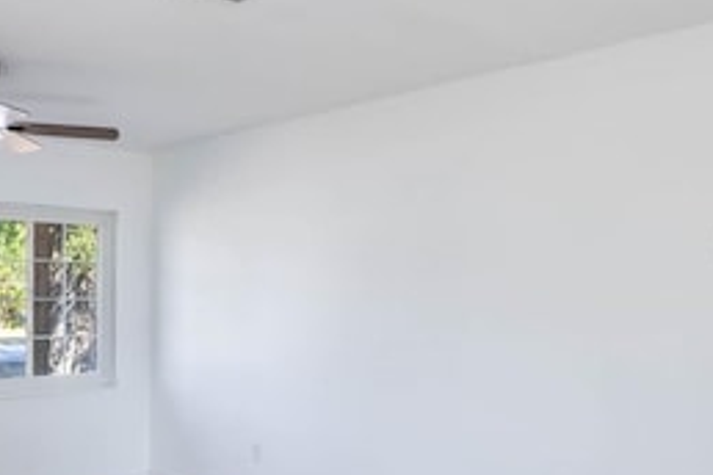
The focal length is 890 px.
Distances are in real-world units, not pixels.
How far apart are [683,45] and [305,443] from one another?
3234 millimetres

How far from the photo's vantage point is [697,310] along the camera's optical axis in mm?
3825

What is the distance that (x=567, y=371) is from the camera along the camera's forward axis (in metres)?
4.25

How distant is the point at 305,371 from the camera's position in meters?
5.63

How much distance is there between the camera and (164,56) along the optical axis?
4.23 meters

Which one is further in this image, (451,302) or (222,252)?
(222,252)

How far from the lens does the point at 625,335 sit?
4055 mm

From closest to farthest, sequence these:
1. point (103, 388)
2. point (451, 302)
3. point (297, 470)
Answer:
point (451, 302), point (297, 470), point (103, 388)

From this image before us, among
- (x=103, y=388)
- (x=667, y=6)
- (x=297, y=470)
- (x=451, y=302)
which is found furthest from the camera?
(x=103, y=388)

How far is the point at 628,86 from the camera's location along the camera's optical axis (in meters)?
4.10

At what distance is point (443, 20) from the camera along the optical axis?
3765 mm

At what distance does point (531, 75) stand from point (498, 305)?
3.81ft

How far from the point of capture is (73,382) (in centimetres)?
661

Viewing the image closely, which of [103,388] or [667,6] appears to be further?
[103,388]

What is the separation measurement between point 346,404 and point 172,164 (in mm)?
2499

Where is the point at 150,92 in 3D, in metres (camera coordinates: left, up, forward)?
(1.15, 0.81, 4.94)

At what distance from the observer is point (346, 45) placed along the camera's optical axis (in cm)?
412

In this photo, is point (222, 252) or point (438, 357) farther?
point (222, 252)

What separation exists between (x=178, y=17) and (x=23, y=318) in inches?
140

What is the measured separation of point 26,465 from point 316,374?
231 cm

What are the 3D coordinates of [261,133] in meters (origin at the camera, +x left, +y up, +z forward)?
(0.65, 0.70, 6.02)

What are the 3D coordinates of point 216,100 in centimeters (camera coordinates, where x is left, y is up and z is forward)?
(82, 80, 520)

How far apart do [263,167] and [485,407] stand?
233 cm
